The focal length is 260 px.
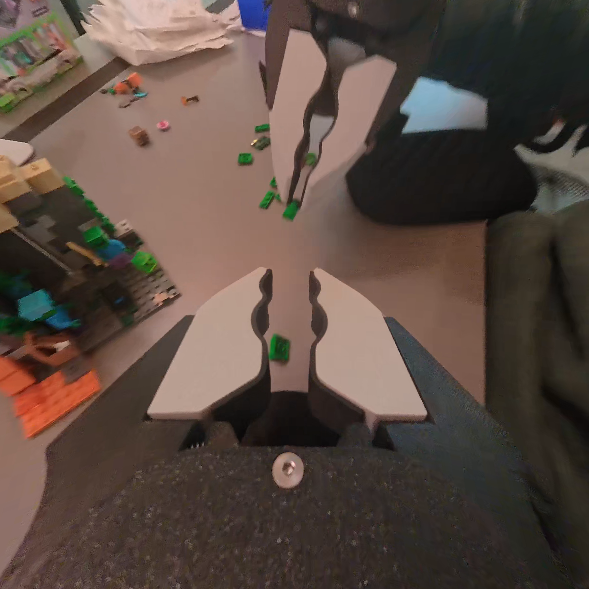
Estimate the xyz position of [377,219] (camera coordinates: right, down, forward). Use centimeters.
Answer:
(8.1, -7.3, 25.4)

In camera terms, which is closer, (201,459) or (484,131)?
(201,459)

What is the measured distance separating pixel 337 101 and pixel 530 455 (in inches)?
9.20

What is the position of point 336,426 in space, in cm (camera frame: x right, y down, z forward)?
(1.2, 3.6, 7.2)

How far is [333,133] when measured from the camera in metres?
0.157

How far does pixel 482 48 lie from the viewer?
21.1cm

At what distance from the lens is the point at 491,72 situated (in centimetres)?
22.6

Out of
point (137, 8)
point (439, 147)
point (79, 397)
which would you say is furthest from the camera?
point (137, 8)

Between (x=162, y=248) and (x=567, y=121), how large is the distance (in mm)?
420

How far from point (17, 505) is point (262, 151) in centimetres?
36.4

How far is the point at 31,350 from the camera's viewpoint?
0.168m

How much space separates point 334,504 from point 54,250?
269 millimetres

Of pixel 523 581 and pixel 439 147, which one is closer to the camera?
pixel 523 581

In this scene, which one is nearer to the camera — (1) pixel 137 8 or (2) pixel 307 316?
(2) pixel 307 316

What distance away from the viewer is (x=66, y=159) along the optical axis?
0.321 metres

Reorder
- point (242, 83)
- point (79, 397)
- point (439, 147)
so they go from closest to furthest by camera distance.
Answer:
point (79, 397) < point (439, 147) < point (242, 83)

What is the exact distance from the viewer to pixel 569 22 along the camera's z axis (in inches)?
7.73

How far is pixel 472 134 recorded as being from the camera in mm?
288

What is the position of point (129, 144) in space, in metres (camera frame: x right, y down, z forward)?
(-0.213, -0.194, 0.332)

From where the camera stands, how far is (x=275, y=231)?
0.256 meters

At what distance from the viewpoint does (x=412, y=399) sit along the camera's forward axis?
67 millimetres

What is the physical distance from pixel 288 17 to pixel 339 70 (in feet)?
0.138

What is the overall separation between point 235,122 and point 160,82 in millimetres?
181
